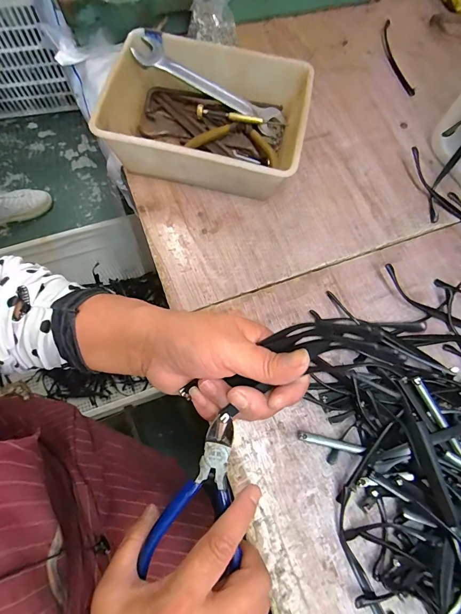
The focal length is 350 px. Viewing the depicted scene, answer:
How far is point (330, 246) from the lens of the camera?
0.381 m

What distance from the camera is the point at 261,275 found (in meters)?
0.370

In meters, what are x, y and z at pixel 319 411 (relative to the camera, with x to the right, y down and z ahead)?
(0.083, 0.098, 0.328)

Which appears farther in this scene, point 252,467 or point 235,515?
point 252,467

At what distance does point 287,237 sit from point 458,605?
1.113 ft

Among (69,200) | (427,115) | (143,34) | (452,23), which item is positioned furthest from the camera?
(69,200)

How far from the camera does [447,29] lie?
502mm

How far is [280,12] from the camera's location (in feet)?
1.618

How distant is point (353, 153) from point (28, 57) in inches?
49.16

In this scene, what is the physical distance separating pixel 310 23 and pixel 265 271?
39.2cm

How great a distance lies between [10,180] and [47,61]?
0.411 metres

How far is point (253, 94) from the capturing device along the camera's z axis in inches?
16.09

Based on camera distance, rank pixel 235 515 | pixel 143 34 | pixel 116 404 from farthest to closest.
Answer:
pixel 116 404 → pixel 143 34 → pixel 235 515

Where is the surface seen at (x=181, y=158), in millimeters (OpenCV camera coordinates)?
(-48, -146, 344)

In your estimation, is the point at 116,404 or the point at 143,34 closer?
the point at 143,34

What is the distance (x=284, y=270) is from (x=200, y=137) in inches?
6.64

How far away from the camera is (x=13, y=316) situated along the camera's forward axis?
0.836ft

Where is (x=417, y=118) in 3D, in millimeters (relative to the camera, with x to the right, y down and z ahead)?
(239, -242, 448)

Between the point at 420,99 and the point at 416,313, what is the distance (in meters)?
0.302

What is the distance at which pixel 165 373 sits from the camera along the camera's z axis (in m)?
0.238

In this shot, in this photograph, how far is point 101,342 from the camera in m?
0.250

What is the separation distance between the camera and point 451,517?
263 millimetres

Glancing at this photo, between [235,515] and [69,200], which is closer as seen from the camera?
[235,515]
